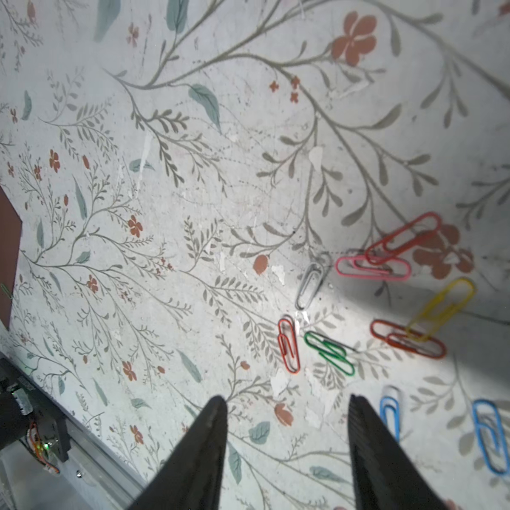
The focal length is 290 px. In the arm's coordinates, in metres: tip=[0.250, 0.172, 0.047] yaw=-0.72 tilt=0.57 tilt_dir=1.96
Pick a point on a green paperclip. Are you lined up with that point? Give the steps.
Green paperclip: at (333, 353)
Going straight down, the gripper lands at: (337, 351)
Offset right in the picture ≈ -0.002 m
Offset up in the picture ≈ -0.001 m
Picture right, in the arm's axes = (cos(yaw), sin(yaw)) = (cos(-0.72), sin(-0.72)) = (0.752, -0.659)
Picture up, in the arm's axes = (-sin(yaw), cos(yaw)) = (0.659, 0.752)
Move = offset right × picture right + offset up × picture up = -0.002 × (0.752, -0.659) + (-0.001) × (0.659, 0.752) = (-0.002, 0.001) m
Target = tip + move = (0.250, 0.172) + (-0.002, 0.001) = (0.248, 0.173) m
Length of the move = √((-0.002)² + 0.001²) = 0.002 m
Lined up (within 0.02 m)? 0.002 < 0.02, so yes
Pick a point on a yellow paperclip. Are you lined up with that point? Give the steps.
Yellow paperclip: at (435, 319)
Going straight down, the gripper lands at: (337, 351)
Offset right in the picture ≈ 0.038 m
Offset up in the picture ≈ 0.024 m
Picture right, in the arm's axes = (cos(yaw), sin(yaw)) = (cos(-0.72), sin(-0.72)) = (0.752, -0.659)
Picture up, in the arm's axes = (-sin(yaw), cos(yaw)) = (0.659, 0.752)
Move = offset right × picture right + offset up × picture up = 0.038 × (0.752, -0.659) + 0.024 × (0.659, 0.752) = (0.044, -0.007) m
Target = tip + move = (0.250, 0.172) + (0.044, -0.007) = (0.294, 0.165) m
Length of the move = √(0.044² + (-0.007)²) = 0.045 m
Lined up (within 0.02 m)? 0.045 ≥ 0.02, so no
